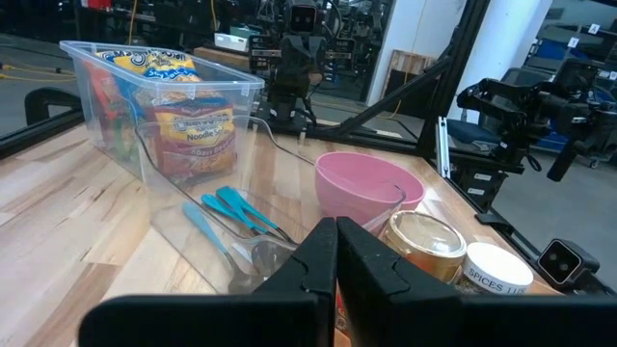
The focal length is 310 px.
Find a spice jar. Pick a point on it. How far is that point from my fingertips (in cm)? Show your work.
Where the fingertips would meet: pixel (339, 231), depth ~ 11.0 cm
Spice jar: pixel (418, 235), depth ~ 23.4 cm
Ahead = object depth - fingertip depth = 23.4 - 11.0 = 12.4 cm
Right of the fingertips ~ 7.1 cm
Down from the fingertips ~ 2.5 cm
Total distance = sqrt(ahead**2 + right**2 + down**2) = sqrt(12.4**2 + 7.1**2 + 2.5**2) = 14.5 cm
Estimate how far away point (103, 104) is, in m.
0.439
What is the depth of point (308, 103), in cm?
73.6
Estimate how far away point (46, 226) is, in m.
0.319
